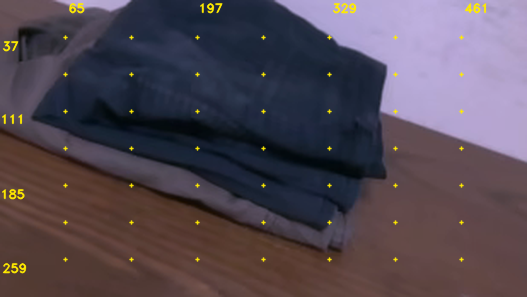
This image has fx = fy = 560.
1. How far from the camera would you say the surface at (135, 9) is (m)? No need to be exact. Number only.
0.42
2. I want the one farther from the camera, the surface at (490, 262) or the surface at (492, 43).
surface at (492, 43)
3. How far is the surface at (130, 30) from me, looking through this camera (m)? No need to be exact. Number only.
0.41
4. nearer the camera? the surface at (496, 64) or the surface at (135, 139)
surface at (135, 139)
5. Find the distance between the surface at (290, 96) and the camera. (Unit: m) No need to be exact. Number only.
0.42
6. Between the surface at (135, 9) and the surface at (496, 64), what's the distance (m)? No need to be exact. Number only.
0.36
